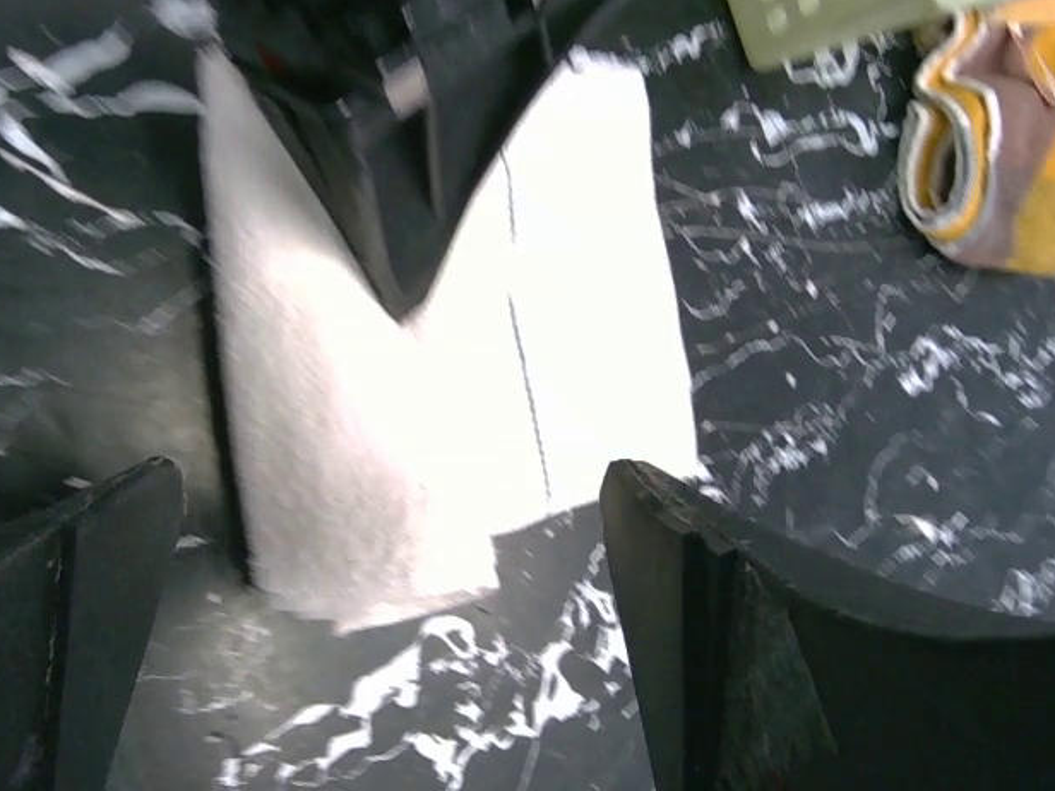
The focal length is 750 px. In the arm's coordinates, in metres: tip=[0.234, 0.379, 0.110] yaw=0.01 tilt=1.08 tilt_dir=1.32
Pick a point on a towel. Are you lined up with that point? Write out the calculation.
Towel: pixel (427, 430)
Going straight down, the gripper lands at: (292, 480)
Offset right in the picture ~ 0.041 m
Offset up in the picture ~ 0.016 m
Picture right, in the arm's axes = (cos(yaw), sin(yaw)) = (cos(0.01), sin(0.01)) = (1.000, 0.010)
Picture up, in the arm's axes = (-sin(yaw), cos(yaw)) = (-0.010, 1.000)
Move = offset right * picture right + offset up * picture up = 0.041 * (1.000, 0.010) + 0.016 * (-0.010, 1.000) = (0.041, 0.016) m
Target = tip + move = (0.234, 0.379) + (0.041, 0.016) = (0.275, 0.395) m
Distance to move = sqrt(0.041**2 + 0.016**2) = 0.044 m
Lined up (within 0.02 m)? 0.044 >= 0.02, so no
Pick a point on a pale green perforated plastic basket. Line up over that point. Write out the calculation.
Pale green perforated plastic basket: pixel (805, 11)
Going straight down, the gripper lands at: (292, 480)
Offset right in the picture ~ 0.206 m
Offset up in the picture ~ 0.196 m
Picture right, in the arm's axes = (cos(yaw), sin(yaw)) = (cos(0.01), sin(0.01)) = (1.000, 0.010)
Picture up, in the arm's axes = (-sin(yaw), cos(yaw)) = (-0.010, 1.000)
Move = offset right * picture right + offset up * picture up = 0.206 * (1.000, 0.010) + 0.196 * (-0.010, 1.000) = (0.204, 0.198) m
Target = tip + move = (0.234, 0.379) + (0.204, 0.198) = (0.438, 0.577) m
Distance to move = sqrt(0.204**2 + 0.198**2) = 0.284 m
Already lined up (within 0.02 m)? 0.284 >= 0.02, so no
